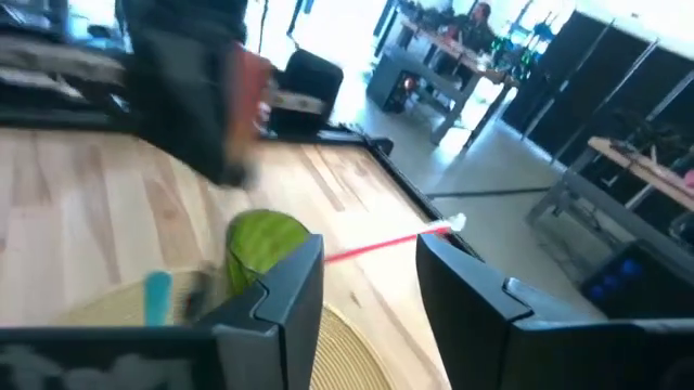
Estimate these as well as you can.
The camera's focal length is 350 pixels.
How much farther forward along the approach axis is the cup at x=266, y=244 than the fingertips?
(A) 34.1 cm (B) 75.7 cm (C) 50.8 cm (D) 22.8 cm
D
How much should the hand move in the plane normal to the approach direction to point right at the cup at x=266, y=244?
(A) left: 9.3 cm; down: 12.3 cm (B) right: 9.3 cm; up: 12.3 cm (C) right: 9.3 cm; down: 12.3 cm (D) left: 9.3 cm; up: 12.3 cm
A
